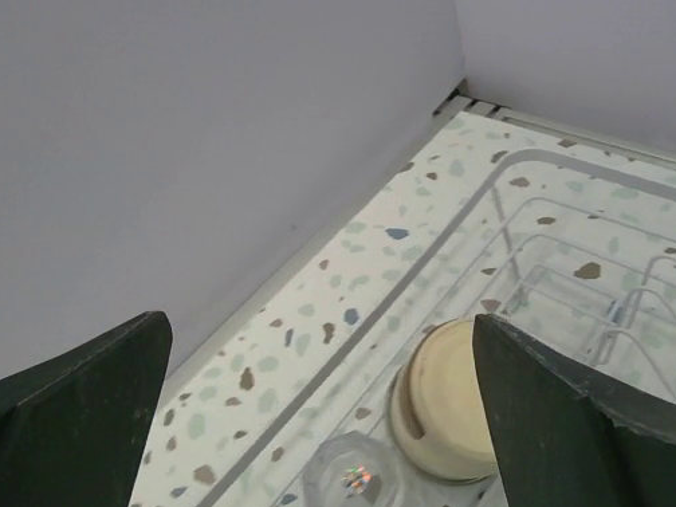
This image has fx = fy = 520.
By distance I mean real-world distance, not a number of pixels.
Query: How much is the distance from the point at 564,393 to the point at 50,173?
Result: 33.3 centimeters
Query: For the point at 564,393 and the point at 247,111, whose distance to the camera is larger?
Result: the point at 247,111
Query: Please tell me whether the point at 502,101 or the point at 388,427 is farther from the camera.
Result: the point at 502,101
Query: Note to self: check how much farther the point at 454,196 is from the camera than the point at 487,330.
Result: 33.3 centimeters
